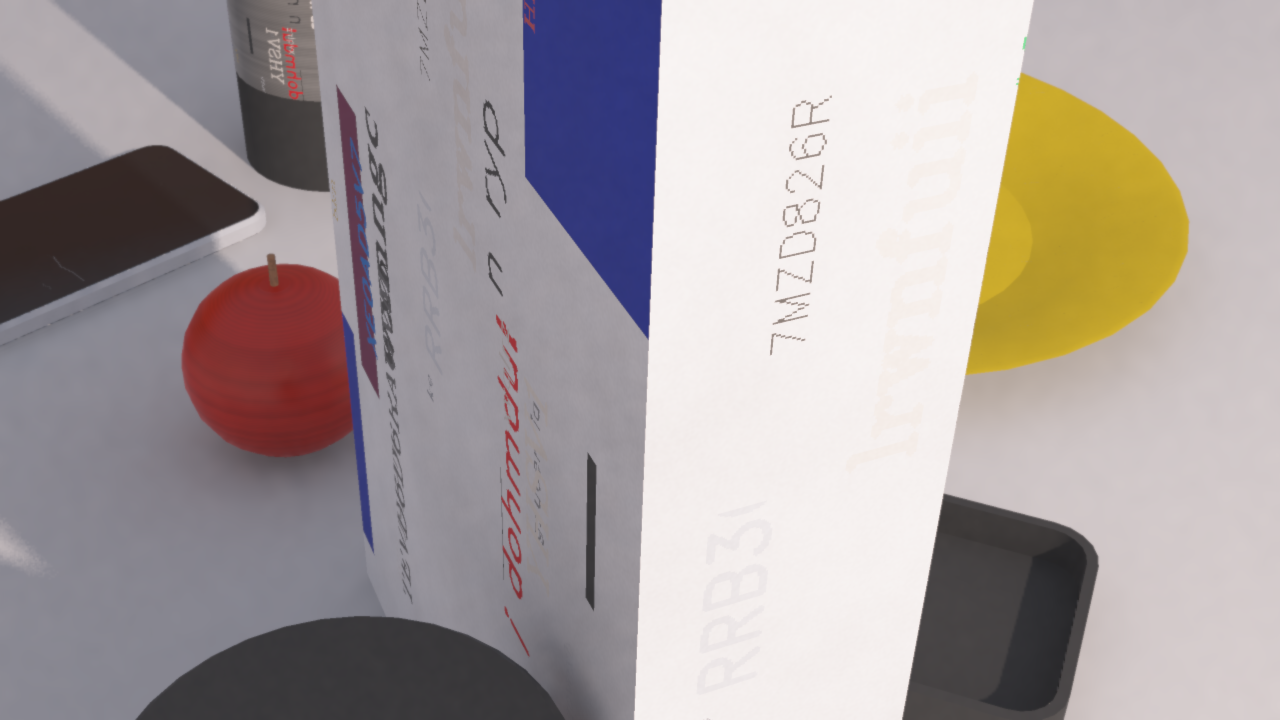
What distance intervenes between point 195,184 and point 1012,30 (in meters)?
0.47

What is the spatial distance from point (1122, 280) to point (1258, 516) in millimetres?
110

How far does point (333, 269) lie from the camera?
0.60m

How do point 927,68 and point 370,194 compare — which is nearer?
point 927,68

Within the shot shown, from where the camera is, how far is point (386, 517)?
420 mm

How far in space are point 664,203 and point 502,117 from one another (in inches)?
2.29

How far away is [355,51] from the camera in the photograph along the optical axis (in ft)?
1.10

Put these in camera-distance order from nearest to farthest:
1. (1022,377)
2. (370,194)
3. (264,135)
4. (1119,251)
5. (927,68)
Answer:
(927,68) → (370,194) → (1022,377) → (1119,251) → (264,135)

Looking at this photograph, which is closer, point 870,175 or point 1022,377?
point 870,175

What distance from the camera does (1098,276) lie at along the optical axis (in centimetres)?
58.4

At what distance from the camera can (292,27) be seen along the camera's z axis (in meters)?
0.60

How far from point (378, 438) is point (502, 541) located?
10.4 centimetres

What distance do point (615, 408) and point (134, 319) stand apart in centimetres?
37.9

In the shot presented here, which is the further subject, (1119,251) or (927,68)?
(1119,251)

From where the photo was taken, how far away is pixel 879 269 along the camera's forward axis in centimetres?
22.4

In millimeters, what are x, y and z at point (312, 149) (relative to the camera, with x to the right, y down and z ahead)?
(-127, -82, 631)

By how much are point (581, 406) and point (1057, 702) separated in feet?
0.73

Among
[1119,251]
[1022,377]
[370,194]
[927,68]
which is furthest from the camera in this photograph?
[1119,251]

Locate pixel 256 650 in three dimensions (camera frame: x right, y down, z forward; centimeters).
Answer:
(-6.6, 5.0, 27.7)

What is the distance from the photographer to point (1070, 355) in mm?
567

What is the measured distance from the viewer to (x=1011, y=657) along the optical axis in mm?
446

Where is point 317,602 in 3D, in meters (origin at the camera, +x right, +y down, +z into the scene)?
(-0.091, 0.069, 0.460)

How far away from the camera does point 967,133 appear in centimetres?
21.6
